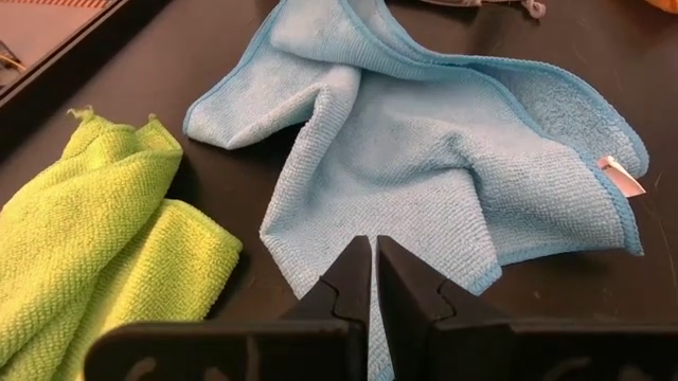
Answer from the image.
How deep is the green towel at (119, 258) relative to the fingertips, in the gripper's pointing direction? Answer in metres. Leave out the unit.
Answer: 0.057
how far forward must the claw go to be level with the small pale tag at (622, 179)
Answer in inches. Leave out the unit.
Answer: 1.8
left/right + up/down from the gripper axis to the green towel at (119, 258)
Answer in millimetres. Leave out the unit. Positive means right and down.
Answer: -126, 36
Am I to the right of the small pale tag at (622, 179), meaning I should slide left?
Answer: No
